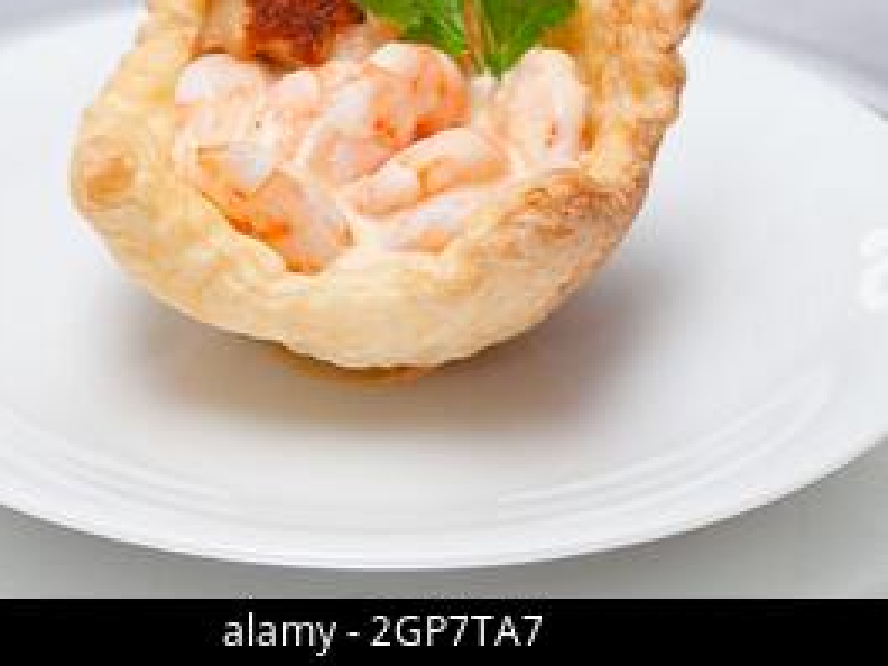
1. Estimate the distance from the camera to the golden brown pastry at (375, 142). Use meters.
0.608
2. Please determine how far apart the golden brown pastry at (375, 142) and the puff pastry shell at (401, 284) are. Use meters.
0.033
3. From where this photo was taken, how far away is the puff pastry shell at (401, 284)? Use meters.
0.582
